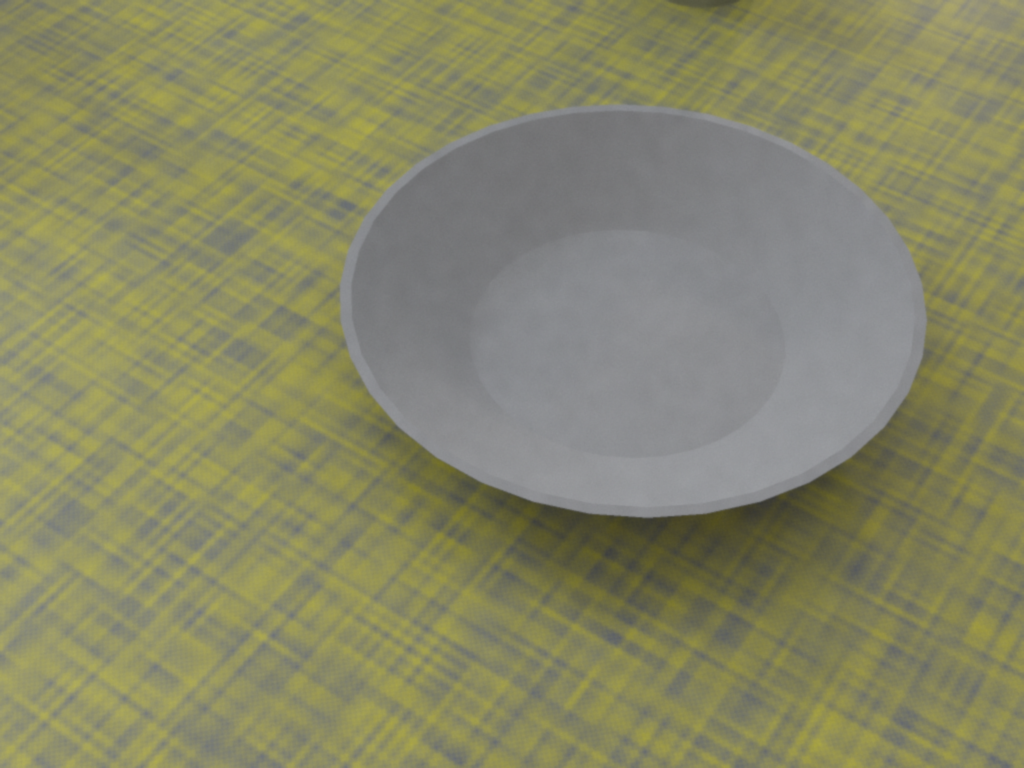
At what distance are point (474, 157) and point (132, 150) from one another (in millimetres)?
114

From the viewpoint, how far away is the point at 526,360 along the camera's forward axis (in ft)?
1.348

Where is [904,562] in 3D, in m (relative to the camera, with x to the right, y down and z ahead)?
(0.096, 0.044, 0.371)

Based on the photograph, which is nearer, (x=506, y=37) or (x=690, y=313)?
(x=690, y=313)

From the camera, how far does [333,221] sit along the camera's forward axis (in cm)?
45.5

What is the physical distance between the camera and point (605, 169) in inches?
17.71

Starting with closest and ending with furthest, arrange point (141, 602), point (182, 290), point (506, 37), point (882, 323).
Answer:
1. point (141, 602)
2. point (882, 323)
3. point (182, 290)
4. point (506, 37)

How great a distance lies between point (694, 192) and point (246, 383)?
142 millimetres

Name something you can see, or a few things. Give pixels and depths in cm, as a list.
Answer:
- plate (633,310): 42.4 cm

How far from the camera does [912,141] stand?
480mm

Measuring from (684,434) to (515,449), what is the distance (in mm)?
45

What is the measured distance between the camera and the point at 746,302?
42.6 cm

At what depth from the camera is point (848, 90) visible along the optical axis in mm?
497

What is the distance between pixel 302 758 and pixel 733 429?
13.9 centimetres

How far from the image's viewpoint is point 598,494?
0.361 m

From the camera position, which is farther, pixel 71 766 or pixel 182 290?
pixel 182 290

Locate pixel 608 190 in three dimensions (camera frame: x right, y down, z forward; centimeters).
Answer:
(2.9, -5.7, 44.9)

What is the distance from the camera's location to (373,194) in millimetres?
463
